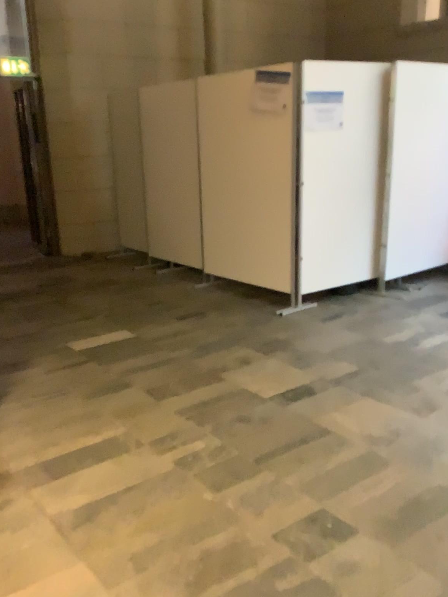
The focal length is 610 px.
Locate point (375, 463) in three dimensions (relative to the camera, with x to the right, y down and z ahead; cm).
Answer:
(68, 74, 271)

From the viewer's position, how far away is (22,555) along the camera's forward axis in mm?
2163

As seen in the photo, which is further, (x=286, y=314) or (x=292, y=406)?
(x=286, y=314)

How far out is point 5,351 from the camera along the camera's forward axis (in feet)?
13.9

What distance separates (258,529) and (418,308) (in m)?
3.10

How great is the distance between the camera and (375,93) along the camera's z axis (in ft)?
16.6

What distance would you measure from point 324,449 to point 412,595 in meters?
0.96

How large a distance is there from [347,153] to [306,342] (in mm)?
1747

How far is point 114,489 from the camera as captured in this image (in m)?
2.57

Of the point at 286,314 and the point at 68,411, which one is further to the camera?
the point at 286,314

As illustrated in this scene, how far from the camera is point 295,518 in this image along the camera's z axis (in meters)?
2.34

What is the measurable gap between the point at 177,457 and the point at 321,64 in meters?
3.33

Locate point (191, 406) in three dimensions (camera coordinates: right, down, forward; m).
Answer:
(-0.18, 0.60, 3.37)

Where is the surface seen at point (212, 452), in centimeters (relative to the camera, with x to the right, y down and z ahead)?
(-6, 73, 287)

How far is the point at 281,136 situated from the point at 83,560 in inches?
145

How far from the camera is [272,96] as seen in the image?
4.85 metres

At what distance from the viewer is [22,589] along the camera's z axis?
1.99 meters

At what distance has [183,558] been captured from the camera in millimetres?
2136

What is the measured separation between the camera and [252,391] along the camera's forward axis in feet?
11.6

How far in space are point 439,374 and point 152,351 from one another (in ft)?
6.17
